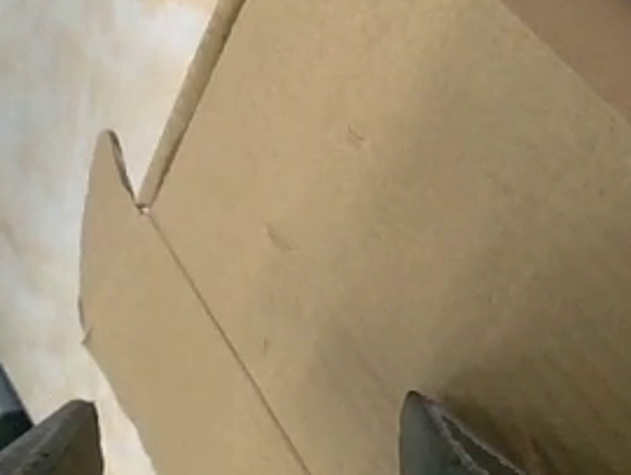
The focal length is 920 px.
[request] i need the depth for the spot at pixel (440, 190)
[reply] approximately 0.14 m
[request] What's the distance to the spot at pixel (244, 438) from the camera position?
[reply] approximately 0.19 m
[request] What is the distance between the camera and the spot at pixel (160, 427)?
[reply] approximately 0.21 m
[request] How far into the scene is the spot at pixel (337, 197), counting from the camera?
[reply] approximately 0.16 m
